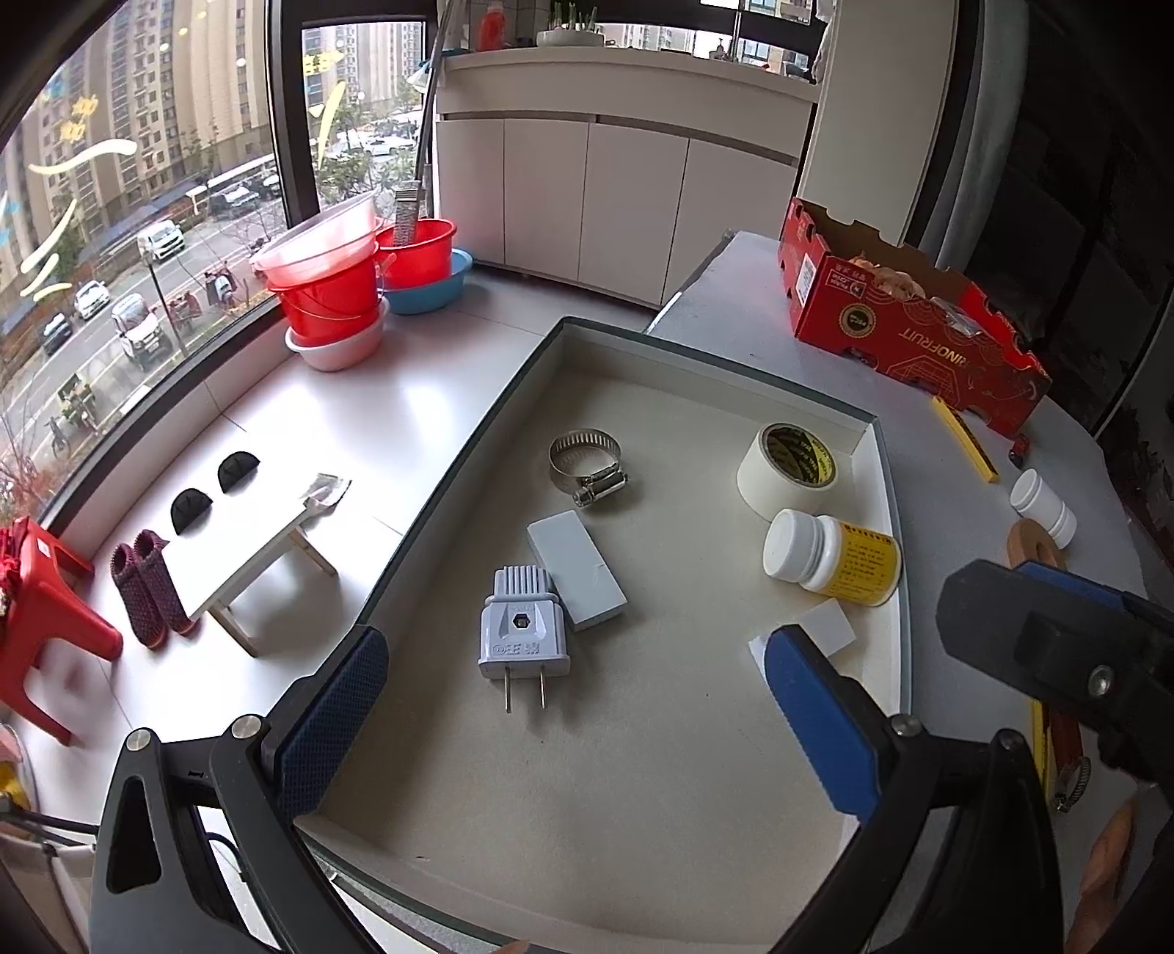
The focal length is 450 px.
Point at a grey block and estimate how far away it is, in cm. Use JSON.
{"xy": [577, 562], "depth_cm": 17.8}
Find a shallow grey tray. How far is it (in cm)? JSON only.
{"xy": [470, 470], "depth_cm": 19.1}
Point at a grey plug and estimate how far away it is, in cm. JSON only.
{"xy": [523, 632], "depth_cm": 15.3}
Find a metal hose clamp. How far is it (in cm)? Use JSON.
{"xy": [588, 463], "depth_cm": 21.9}
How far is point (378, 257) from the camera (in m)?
1.113
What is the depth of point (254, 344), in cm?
102.2
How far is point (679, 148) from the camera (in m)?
0.864
